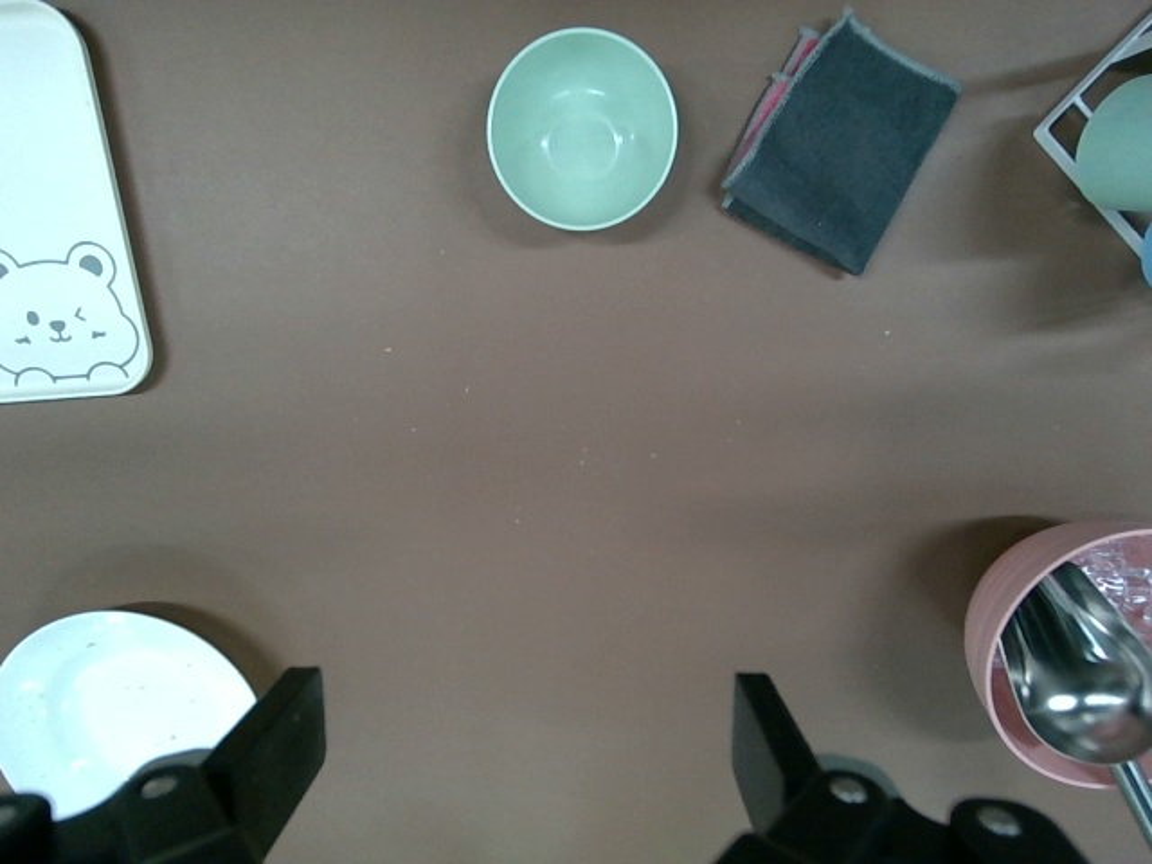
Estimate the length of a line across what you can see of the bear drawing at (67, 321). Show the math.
Real size ≈ 8.6 cm
Opposite edges: (63, 262), (72, 378)
Apparent size = √((72 - 63)² + (378 - 262)²) = 116 px
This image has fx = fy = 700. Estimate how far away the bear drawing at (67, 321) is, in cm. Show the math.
Depth = focal length × real size / apparent size = 700 × 8.6 / 116 = 51.9 cm
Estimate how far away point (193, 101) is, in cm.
48.5
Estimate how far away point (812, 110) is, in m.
0.469
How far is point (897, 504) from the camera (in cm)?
54.7
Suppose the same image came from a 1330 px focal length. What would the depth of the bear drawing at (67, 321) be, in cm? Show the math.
Depth = focal length × real size / apparent size = 1330 × 8.6 / 116 = 98.6 cm
